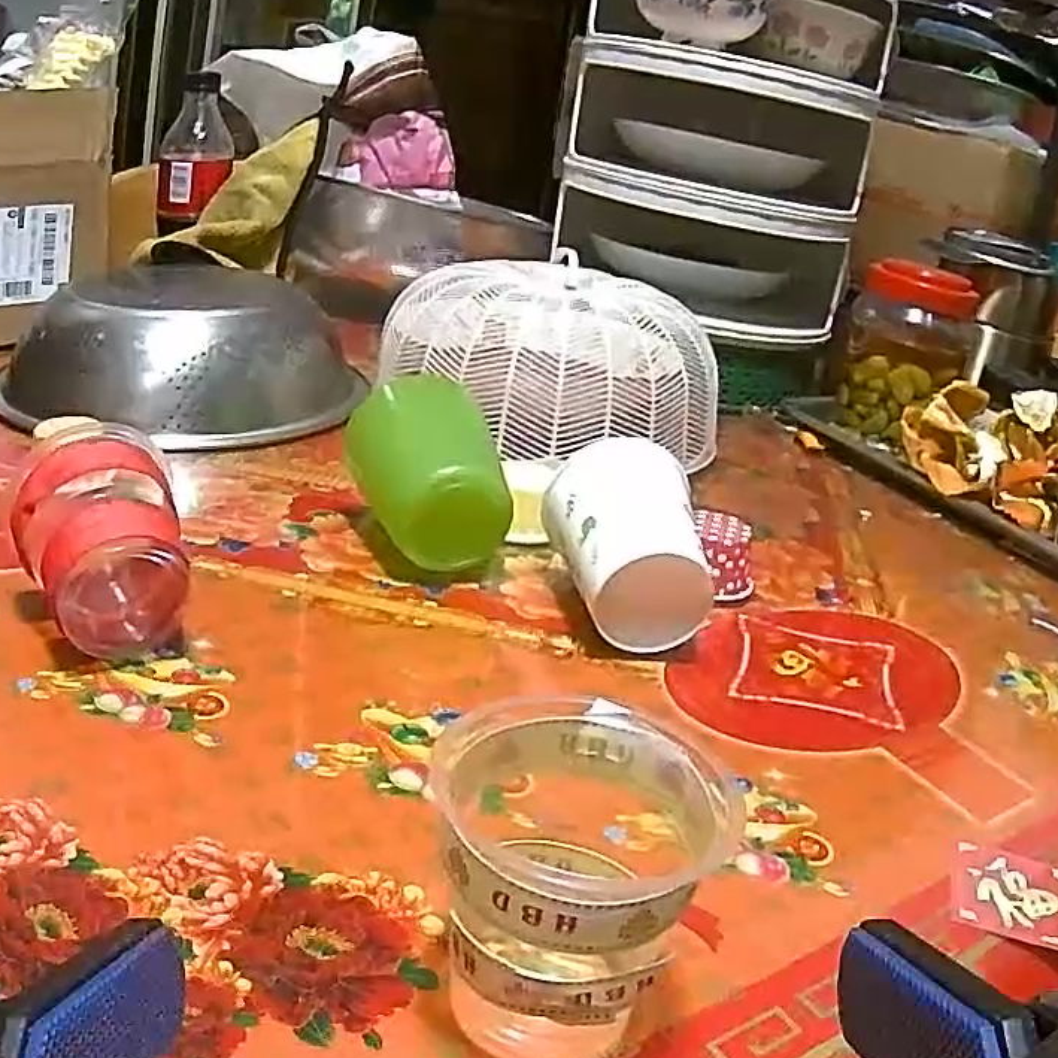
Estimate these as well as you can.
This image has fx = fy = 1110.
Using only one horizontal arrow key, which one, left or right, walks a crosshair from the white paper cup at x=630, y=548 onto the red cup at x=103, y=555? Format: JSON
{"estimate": "left"}

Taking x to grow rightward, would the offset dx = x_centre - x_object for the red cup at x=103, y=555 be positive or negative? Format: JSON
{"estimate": "positive"}

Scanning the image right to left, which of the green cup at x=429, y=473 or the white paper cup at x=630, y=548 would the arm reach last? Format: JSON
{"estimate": "the green cup"}

